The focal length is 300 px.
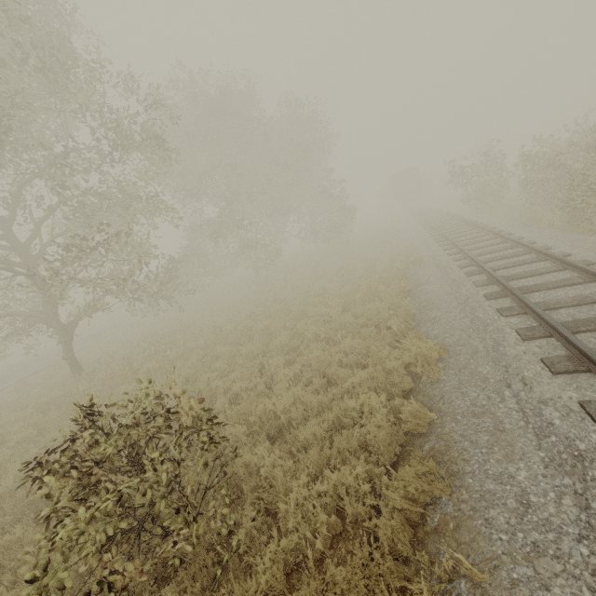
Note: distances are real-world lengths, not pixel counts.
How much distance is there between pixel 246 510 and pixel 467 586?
2.50m

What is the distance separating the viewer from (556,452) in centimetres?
327

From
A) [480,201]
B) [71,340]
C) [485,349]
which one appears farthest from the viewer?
[480,201]

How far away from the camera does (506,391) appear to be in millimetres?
4387

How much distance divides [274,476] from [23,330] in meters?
13.2

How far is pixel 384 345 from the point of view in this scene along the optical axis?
743cm

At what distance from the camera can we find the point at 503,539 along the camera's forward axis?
2.72 meters

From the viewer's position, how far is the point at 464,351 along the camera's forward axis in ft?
18.5

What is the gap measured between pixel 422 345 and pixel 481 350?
4.13 ft

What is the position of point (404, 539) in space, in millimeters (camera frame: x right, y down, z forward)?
(1148, 2602, 3209)

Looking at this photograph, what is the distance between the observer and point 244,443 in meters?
5.62

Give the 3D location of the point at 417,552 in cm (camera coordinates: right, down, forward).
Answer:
(122, 259, 303)

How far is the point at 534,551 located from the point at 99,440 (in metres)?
4.58

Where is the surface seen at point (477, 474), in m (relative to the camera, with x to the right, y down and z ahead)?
(2.03, 2.00, 3.37)

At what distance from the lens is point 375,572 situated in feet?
9.52

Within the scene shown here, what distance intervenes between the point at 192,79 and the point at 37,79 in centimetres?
1304

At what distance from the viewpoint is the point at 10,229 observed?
11227 mm

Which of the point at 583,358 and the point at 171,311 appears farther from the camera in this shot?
the point at 171,311

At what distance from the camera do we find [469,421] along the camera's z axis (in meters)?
4.09

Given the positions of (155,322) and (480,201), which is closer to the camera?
(155,322)

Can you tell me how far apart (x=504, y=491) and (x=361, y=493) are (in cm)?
156

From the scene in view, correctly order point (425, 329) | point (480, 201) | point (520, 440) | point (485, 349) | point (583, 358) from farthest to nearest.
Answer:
point (480, 201) → point (425, 329) → point (485, 349) → point (583, 358) → point (520, 440)

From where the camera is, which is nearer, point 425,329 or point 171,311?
point 425,329
